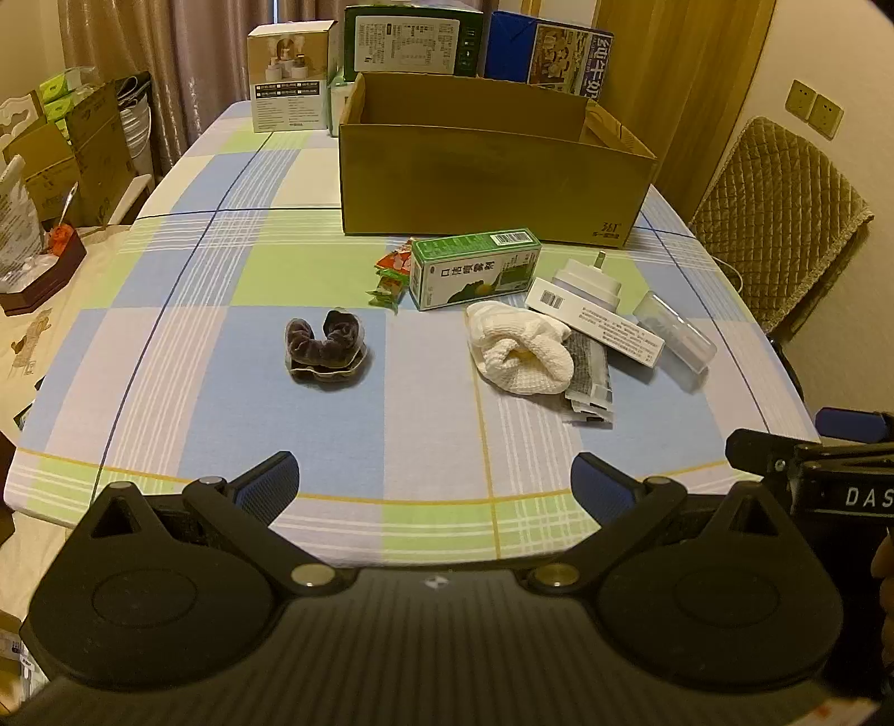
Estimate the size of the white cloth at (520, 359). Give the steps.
Physical size ≈ 6.5 cm
Opposite edges: (518, 307), (523, 395)
Size in pixels = √((523 - 518)² + (395 - 307)²) = 88 px
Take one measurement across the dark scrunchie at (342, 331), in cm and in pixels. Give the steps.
Physical size ≈ 5.6 cm
Opposite edges: (286, 339), (362, 339)
Size in pixels = 362 - 286 = 76 px
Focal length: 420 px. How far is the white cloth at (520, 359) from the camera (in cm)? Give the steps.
Distance from the camera = focal length · physical size / size in pixels = 420 · 6.5 / 88 = 31.0 cm
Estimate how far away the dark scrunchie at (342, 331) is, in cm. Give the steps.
Distance from the camera = focal length · physical size / size in pixels = 420 · 5.6 / 76 = 30.9 cm
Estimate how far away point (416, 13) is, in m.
0.45
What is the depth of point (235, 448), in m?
0.27
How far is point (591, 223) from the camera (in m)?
0.44
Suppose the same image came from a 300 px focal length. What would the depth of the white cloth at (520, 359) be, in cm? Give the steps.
Distance from the camera = focal length · physical size / size in pixels = 300 · 6.5 / 88 = 22.2 cm
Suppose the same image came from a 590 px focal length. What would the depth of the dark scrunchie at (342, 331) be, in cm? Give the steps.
Distance from the camera = focal length · physical size / size in pixels = 590 · 5.6 / 76 = 43.5 cm
